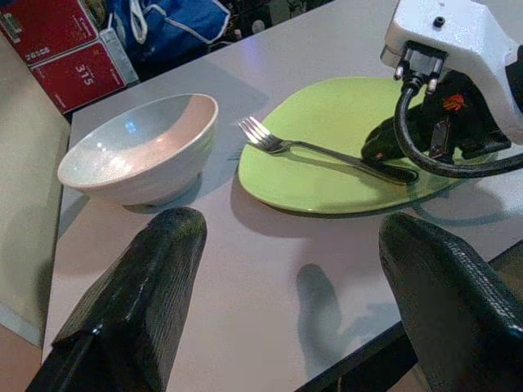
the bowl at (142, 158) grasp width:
12 cm.
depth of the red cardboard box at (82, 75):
69 cm.
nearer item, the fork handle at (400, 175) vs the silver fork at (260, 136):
The fork handle.
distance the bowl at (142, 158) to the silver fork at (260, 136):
13 cm.
